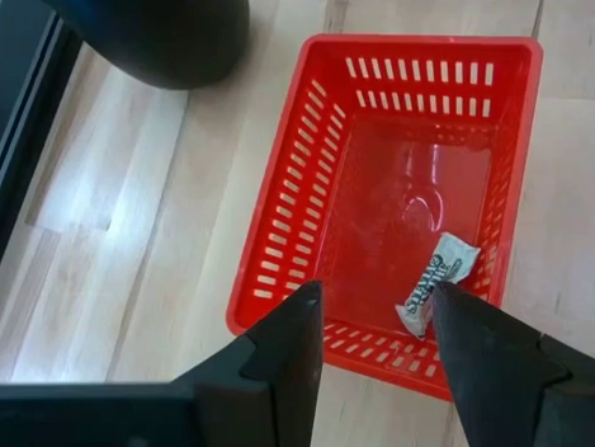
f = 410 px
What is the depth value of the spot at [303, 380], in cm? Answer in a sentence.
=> Measured from the camera, the spot at [303, 380] is 7.6 cm away.
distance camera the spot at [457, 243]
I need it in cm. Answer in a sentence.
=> The camera is separated from the spot at [457, 243] by 19.8 cm.
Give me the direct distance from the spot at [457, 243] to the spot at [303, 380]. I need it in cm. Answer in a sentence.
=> The spot at [457, 243] and the spot at [303, 380] are 14.6 cm apart.
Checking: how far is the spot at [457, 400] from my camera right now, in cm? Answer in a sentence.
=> The spot at [457, 400] lies at roughly 8.6 cm from the camera.
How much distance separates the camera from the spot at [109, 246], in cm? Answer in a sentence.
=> From where the picture was taken, the spot at [109, 246] is about 30.4 cm away.
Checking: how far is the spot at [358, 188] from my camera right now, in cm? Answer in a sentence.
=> The depth of the spot at [358, 188] is 23.7 cm.
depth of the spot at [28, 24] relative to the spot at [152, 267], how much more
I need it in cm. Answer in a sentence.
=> From the viewpoint, the spot at [28, 24] is farther than the spot at [152, 267] by approximately 11.7 cm.
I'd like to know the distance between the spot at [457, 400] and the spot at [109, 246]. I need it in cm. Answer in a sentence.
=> The distance from the spot at [457, 400] to the spot at [109, 246] is 27.5 cm.
